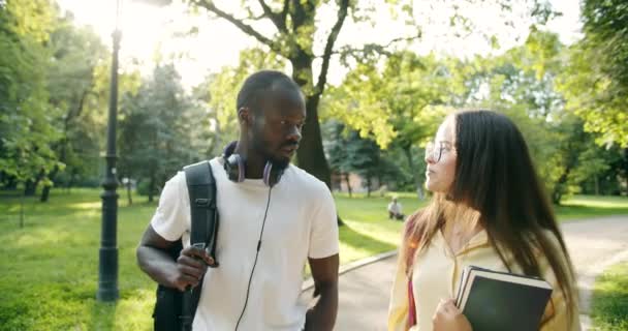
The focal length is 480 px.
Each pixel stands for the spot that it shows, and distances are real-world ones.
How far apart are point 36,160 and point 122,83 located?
3.55 metres

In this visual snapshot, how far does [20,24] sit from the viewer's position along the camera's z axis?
38.7 feet

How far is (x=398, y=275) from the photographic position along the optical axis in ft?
8.01

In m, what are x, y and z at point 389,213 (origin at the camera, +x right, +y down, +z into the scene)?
(3.63, 2.30, 22.92)

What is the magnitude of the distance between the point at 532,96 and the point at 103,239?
1867 inches

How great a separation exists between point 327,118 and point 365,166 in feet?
107

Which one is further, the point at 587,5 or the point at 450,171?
the point at 587,5

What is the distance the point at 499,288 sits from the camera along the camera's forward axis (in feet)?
5.66

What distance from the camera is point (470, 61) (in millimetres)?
15719

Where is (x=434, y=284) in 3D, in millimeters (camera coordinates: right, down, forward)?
(541, 536, 2154)

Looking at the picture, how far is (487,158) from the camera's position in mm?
2104

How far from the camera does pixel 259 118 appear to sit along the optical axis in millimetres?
2139

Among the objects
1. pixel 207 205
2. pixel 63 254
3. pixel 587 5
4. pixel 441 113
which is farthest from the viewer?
pixel 441 113

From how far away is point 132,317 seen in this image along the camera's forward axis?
6418 mm

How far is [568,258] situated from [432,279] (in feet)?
1.89

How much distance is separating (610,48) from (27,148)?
565 inches

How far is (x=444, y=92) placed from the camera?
3047 cm

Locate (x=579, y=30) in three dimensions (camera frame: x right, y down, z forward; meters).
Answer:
(4.67, -2.37, 8.42)

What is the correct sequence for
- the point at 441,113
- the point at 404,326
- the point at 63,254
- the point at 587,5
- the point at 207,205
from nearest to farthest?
the point at 207,205 → the point at 404,326 → the point at 587,5 → the point at 63,254 → the point at 441,113

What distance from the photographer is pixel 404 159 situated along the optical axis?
55562 millimetres

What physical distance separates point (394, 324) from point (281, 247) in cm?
79

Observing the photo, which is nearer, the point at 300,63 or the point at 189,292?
the point at 189,292

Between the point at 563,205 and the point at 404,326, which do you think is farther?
the point at 563,205
